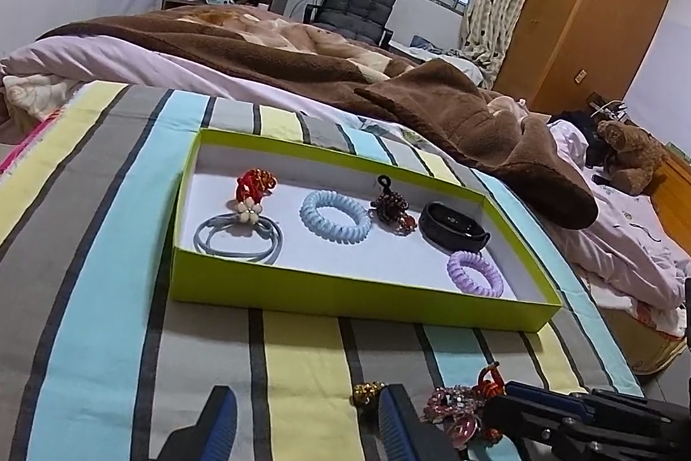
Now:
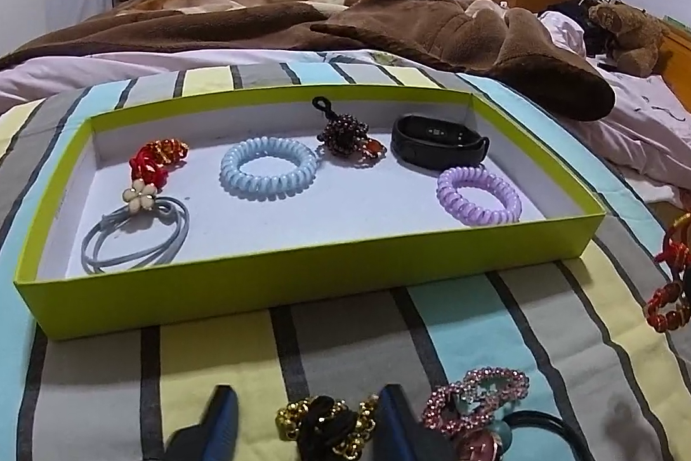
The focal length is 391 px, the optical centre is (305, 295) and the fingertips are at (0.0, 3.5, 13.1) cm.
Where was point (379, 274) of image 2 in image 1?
[406, 311]
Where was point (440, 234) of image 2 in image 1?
[446, 293]
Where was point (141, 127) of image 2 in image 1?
[235, 152]
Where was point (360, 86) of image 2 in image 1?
[402, 169]
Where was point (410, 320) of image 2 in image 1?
[424, 345]
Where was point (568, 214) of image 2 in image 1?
[534, 300]
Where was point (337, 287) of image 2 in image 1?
[384, 313]
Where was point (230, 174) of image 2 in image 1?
[311, 215]
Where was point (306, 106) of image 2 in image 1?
[362, 176]
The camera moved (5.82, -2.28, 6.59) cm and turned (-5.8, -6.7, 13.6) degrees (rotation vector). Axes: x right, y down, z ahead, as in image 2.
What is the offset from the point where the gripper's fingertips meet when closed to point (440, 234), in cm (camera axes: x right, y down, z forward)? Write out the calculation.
In image 1: (446, 293)
Lens distortion: too large to triangulate
Depth ≈ 14.0 cm
Right of the camera ≈ 5.1 cm
Down from the camera ≈ -2.3 cm
Offset = (right, down, depth) − fingertips = (5.1, -2.3, 14.0) − (0.0, 3.5, 13.1) = (5.1, -5.8, 0.9) cm
Between the fingers? no
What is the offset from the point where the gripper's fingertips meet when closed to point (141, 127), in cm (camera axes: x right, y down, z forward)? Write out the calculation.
In image 1: (235, 152)
Lens distortion: too large to triangulate
Depth ≈ 21.7 cm
Right of the camera ≈ -10.5 cm
Down from the camera ≈ -10.7 cm
Offset = (right, down, depth) − fingertips = (-10.5, -10.7, 21.7) − (0.0, 3.5, 13.1) = (-10.5, -14.2, 8.6) cm
Between the fingers? no
